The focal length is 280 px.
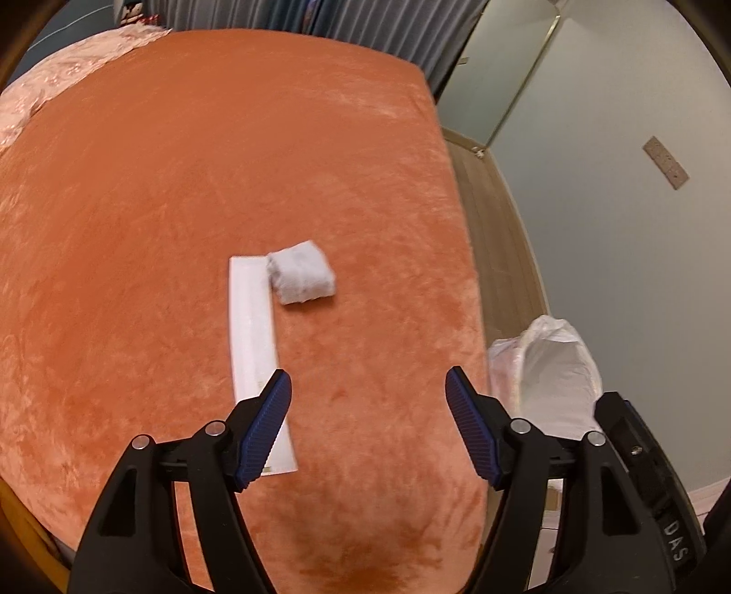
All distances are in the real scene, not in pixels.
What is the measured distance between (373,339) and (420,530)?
0.21m

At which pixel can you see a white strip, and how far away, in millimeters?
[254,338], 246 millimeters

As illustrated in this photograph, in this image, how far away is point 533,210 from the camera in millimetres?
1256

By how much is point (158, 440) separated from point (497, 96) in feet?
7.35

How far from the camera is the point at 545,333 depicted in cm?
33.5

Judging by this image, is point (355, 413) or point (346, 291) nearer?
point (355, 413)

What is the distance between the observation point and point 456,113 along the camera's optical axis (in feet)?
5.22

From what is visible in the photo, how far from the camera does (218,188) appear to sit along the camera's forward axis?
0.31 metres

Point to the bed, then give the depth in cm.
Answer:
[137,206], 26.3 cm

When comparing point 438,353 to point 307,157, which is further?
point 307,157

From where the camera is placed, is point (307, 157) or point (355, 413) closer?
point (355, 413)

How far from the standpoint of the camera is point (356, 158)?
0.42 metres

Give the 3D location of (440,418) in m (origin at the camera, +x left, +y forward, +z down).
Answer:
(-0.076, 0.264, 0.126)

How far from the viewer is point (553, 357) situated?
0.39 meters

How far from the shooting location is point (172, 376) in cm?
20.1

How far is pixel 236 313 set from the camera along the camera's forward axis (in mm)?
251

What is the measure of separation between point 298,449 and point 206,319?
14.7cm

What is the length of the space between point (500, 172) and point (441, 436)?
181.1 centimetres

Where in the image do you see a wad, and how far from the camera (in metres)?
(302,273), 0.252 metres

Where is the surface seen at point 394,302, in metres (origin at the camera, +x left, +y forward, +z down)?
(-0.030, 0.313, 0.007)
